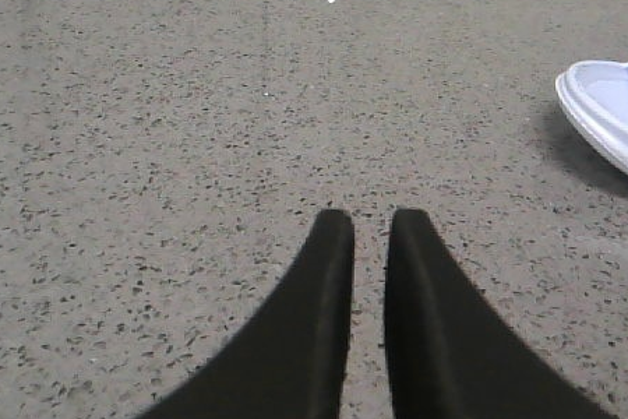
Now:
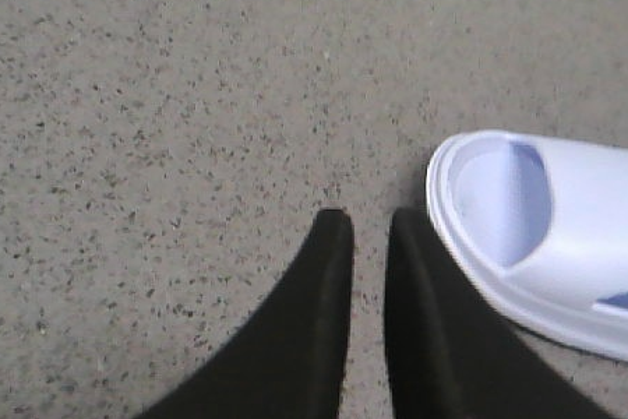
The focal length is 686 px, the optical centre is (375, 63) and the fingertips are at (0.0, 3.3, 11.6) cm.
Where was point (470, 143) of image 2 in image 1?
[590, 65]
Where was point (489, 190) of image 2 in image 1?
[620, 102]
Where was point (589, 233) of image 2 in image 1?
out of view
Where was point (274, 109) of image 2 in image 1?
[399, 87]
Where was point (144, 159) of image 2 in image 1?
[297, 124]
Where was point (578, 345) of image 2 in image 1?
out of view
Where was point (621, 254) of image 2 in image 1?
out of view
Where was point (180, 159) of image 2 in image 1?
[328, 122]
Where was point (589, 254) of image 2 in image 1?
out of view
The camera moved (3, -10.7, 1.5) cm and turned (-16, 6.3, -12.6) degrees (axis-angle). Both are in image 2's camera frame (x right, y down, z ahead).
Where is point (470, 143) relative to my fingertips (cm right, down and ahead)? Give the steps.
In image 1: (590, 65)
Lens distortion: small
Corrected for the turn = (590, 65) rotated by (16, -6.3, 12.6) degrees = (530, -88)
Parallax in y = -88 − 143 = -231 px
Pixels from centre = -88 − 63 = -151 px
Depth = (focal length × move down − pixels from centre × move ahead) / parallax = (686 × (-10.7) − (-151) × 1.5) / (-231) = (-7340.2 − (-226.5)) / (-231) = -7113.7 / (-231) = 30.8 cm
Right of the camera = (x − centre x) × depth / focal length = (470 − 375) × 30.8 / 686 = 4.3 cm
Down from the camera = (y − centre y) × depth / focal length = (143 − 63) × 30.8 / 686 = 3.6 cm
Offset = (right, down, depth) − fingertips = (4.3, 3.6, 30.8) − (0.0, 3.3, 11.6) = (4.3, 0.3, 19.2) cm
Is that point where the fingertips would close? no
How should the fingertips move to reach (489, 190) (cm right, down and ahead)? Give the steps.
In image 1: (620, 102)
Lens distortion: small
Corrected for the turn = (620, 102) rotated by (16, -6.3, 12.6) degrees = (547, -45)
Parallax in y = -45 − 190 = -235 px
Pixels from centre = -45 − 63 = -108 px
Depth = (focal length × move down − pixels from centre × move ahead) / parallax = (686 × (-10.7) − (-108) × 1.5) / (-235) = (-7340.2 − (-162)) / (-235) = -7178.2 / (-235) = 30.5 cm
Right of the camera = (x − centre x) × depth / focal length = (489 − 375) × 30.5 / 686 = 5.1 cm
Down from the camera = (y − centre y) × depth / focal length = (190 − 63) × 30.5 / 686 = 5.6 cm
Offset = (right, down, depth) − fingertips = (5.1, 5.6, 30.5) − (0.0, 3.3, 11.6) = (5.1, 2.3, 18.9) cm
Is that point where the fingertips would close? no
